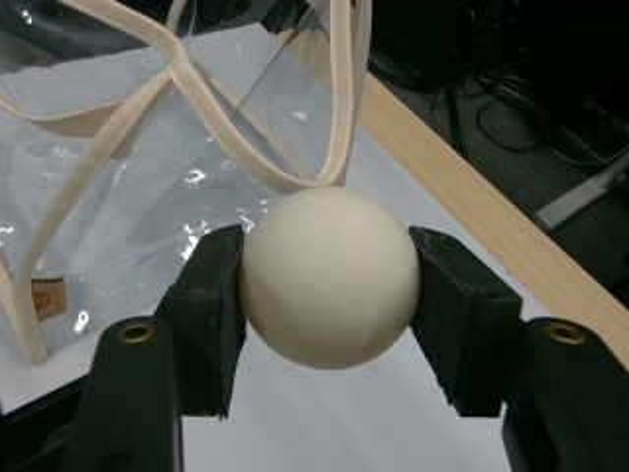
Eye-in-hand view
From where the picture was taken, the spot at pixel 427,150 is about 0.480 m away.
Given the spot at pixel 500,364 and the spot at pixel 171,244, the farther one from the lens is the spot at pixel 171,244.
From the viewpoint of this photo, the spot at pixel 457,101 is 1.598 m away.
